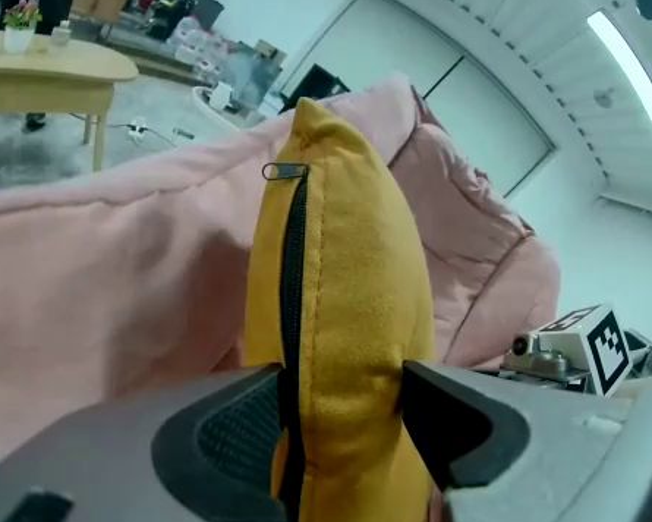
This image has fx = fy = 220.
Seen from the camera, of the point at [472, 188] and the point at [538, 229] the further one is the point at [538, 229].
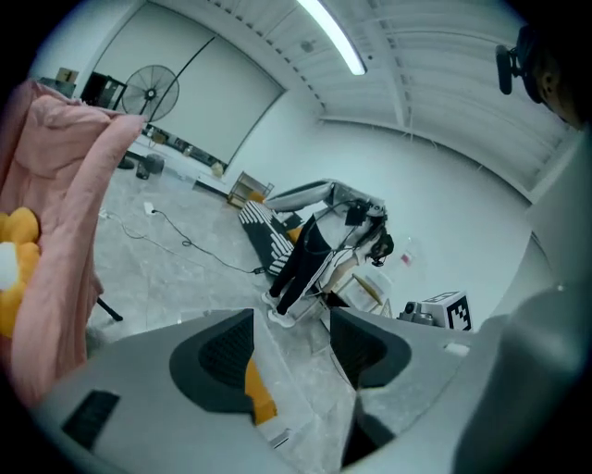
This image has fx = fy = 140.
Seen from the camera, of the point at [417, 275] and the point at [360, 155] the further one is the point at [360, 155].
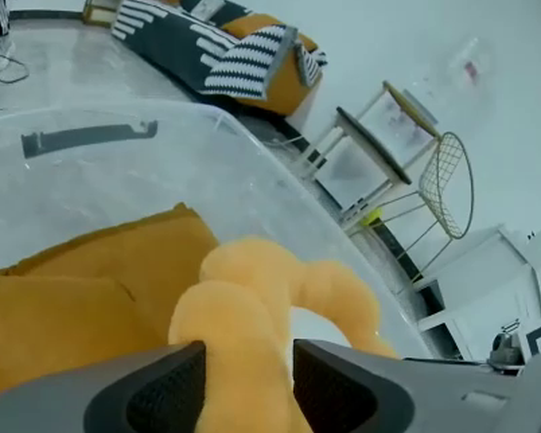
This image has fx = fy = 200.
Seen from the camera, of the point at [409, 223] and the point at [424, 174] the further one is the point at [409, 223].
